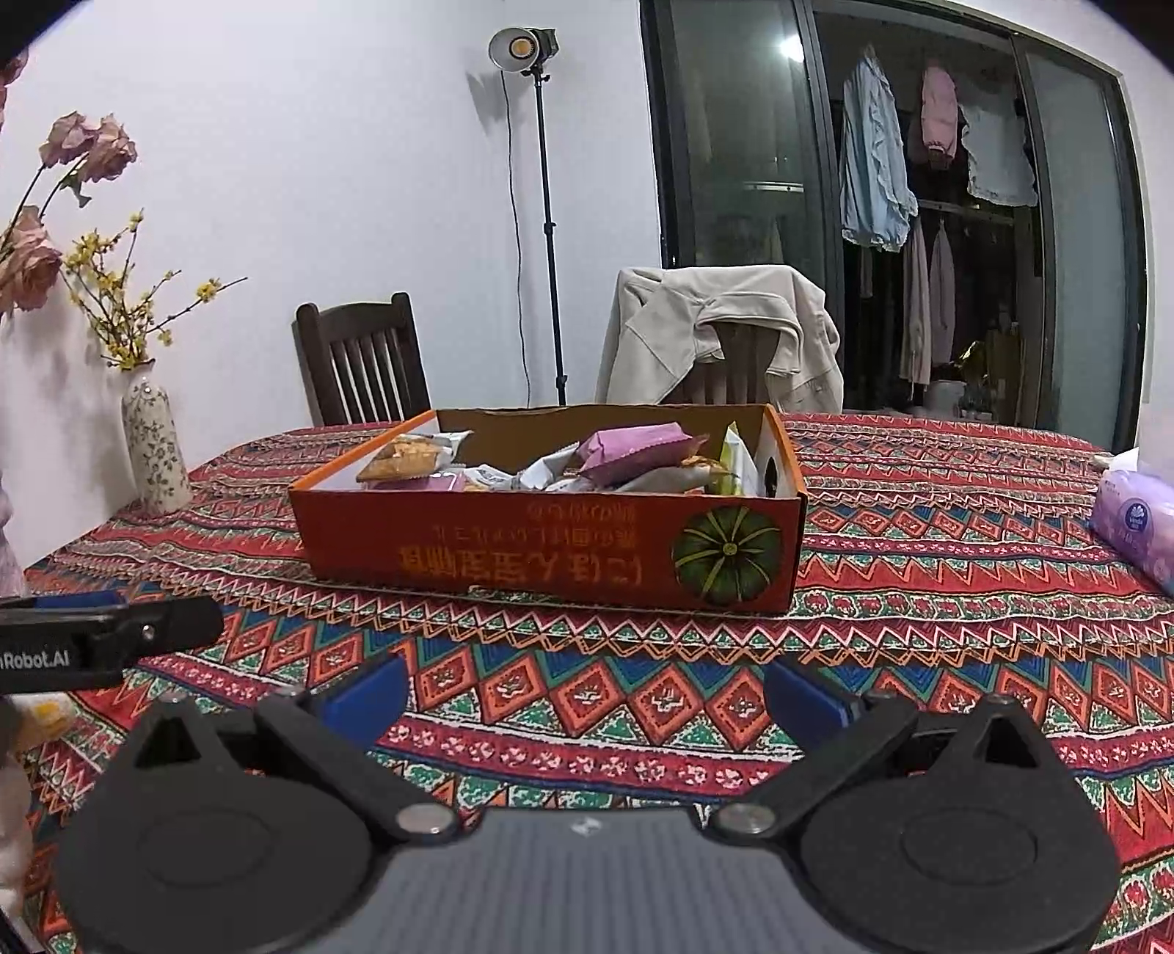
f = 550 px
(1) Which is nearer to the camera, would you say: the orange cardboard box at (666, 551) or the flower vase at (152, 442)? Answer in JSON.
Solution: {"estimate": "orange cardboard box"}
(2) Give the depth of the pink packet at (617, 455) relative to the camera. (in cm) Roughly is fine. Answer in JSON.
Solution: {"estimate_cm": 31}
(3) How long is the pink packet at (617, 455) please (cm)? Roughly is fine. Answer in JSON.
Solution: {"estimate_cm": 7}
